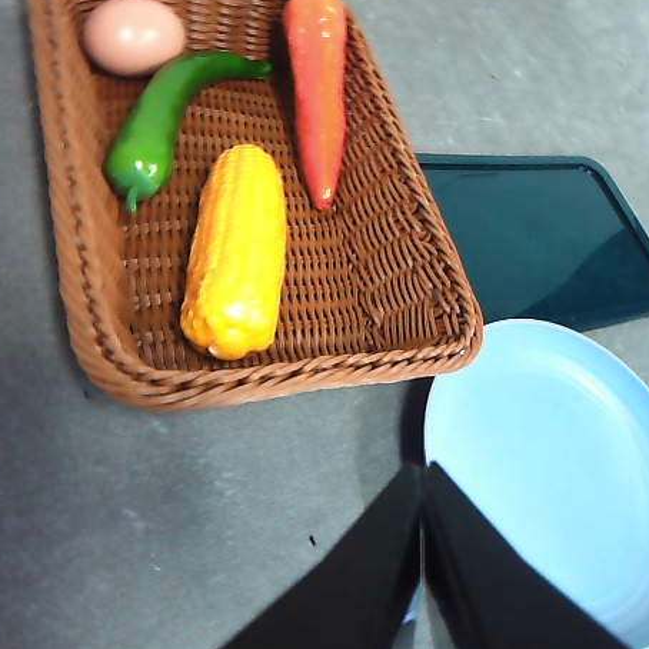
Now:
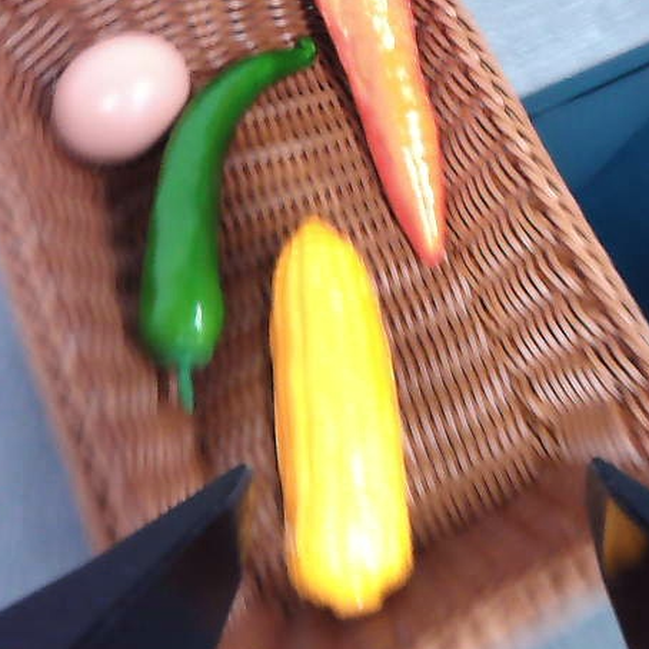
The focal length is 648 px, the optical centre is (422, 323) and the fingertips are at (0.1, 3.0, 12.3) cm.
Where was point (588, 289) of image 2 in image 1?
[425, 228]
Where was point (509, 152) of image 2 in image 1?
[391, 145]
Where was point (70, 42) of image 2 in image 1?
out of view
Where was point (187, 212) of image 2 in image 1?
[164, 105]
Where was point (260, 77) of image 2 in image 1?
[231, 66]
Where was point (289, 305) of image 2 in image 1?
[225, 173]
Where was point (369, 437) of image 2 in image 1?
[266, 248]
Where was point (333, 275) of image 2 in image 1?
[262, 165]
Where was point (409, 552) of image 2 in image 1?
[273, 332]
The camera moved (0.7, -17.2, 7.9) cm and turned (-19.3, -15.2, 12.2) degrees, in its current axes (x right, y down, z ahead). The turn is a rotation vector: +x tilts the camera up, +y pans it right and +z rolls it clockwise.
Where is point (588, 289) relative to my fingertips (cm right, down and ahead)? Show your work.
Same point in image 1: (425, 228)
Lens distortion: small
Without the rotation = (425, 228) rotated by (19.3, 15.2, -12.2) degrees = (563, -42)
Parallax in y = -42 − 289 = -331 px
Pixels from centre = -42 − 323 = -365 px
Depth = (focal length × move down − pixels from centre × move ahead) ÷ parallax = (648 × (-17.2) − (-365) × 7.9) ÷ (-331) = (-11145.6 − (-2883.5)) ÷ (-331) = -8262.1 ÷ (-331) = 25.0 cm
Right of the camera = (x − centre x) × depth ÷ focal length = (588 − 422) × 25.0 ÷ 648 = 6.4 cm
Down from the camera = (y − centre y) × depth ÷ focal length = (289 − 323) × 25.0 ÷ 648 = -1.3 cm
Offset = (right, down, depth) − fingertips = (6.4, -1.3, 25.0) − (0.1, 3.0, 12.3) = (6.3, -4.3, 12.7) cm
Between the fingers? no
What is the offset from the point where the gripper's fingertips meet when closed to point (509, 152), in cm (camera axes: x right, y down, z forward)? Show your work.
Same point in image 1: (391, 145)
Lens distortion: small
Without the rotation = (391, 145) rotated by (19.3, 15.2, -12.2) degrees = (504, -137)
Parallax in y = -137 − 152 = -289 px
Pixels from centre = -137 − 323 = -460 px
Depth = (focal length × move down − pixels from centre × move ahead) ÷ parallax = (648 × (-17.2) − (-460) × 7.9) ÷ (-289) = (-11145.6 − (-3634)) ÷ (-289) = -7511.6 ÷ (-289) = 26.0 cm
Right of the camera = (x − centre x) × depth ÷ focal length = (509 − 422) × 26.0 ÷ 648 = 3.5 cm
Down from the camera = (y − centre y) × depth ÷ focal length = (152 − 323) × 26.0 ÷ 648 = -6.9 cm
Offset = (right, down, depth) − fingertips = (3.5, -6.9, 26.0) − (0.1, 3.0, 12.3) = (3.4, -9.9, 13.7) cm
Between the fingers? no
